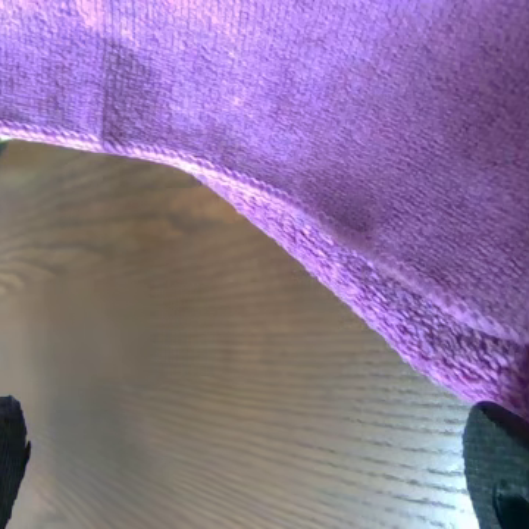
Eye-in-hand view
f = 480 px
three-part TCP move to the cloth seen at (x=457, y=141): Right by 5.3 cm, up by 5.0 cm and forward by 4.6 cm.
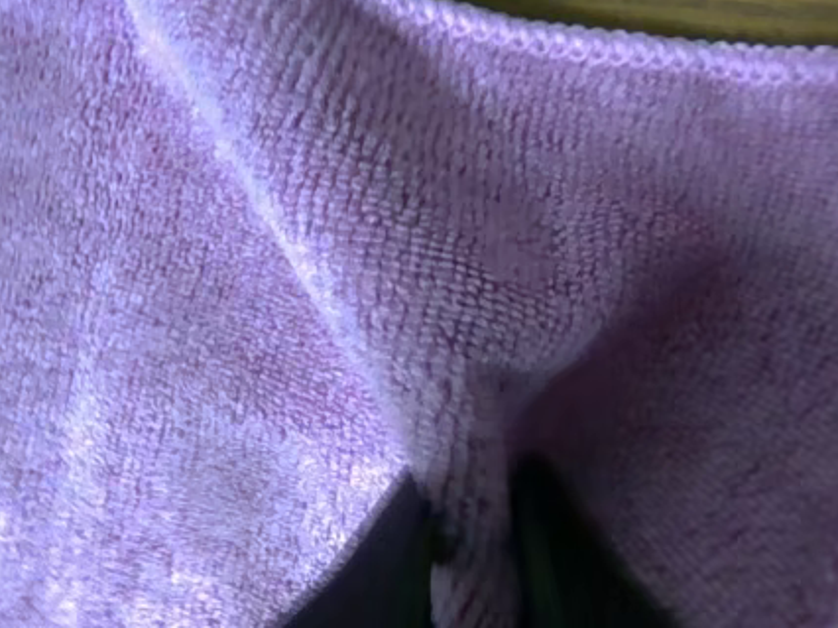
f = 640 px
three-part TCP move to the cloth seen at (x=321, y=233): Left by 2.5 cm, up by 3.4 cm and forward by 2.4 cm.
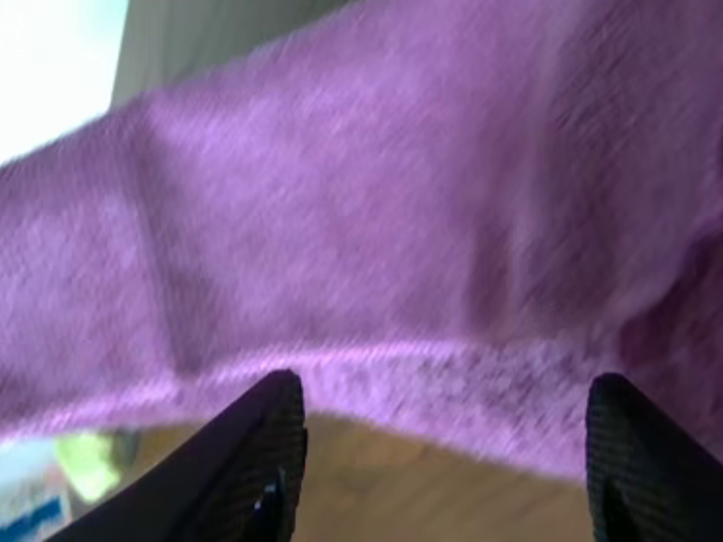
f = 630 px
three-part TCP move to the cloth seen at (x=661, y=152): Right by 3.9 cm, up by 3.1 cm and forward by 3.3 cm.
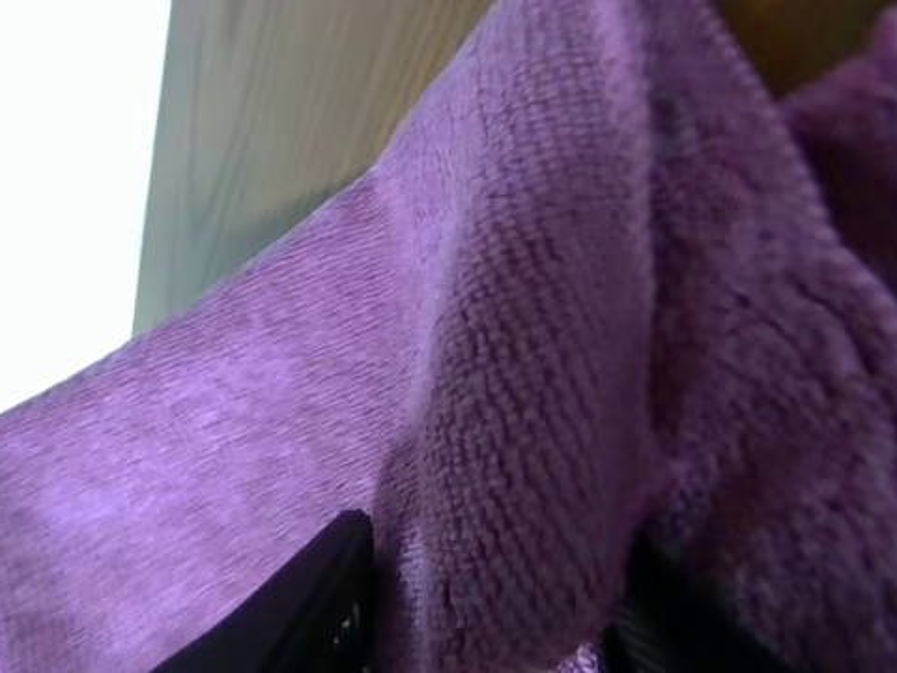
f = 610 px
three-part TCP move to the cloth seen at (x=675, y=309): Right by 2.6 cm, up by 4.1 cm and forward by 0.3 cm.
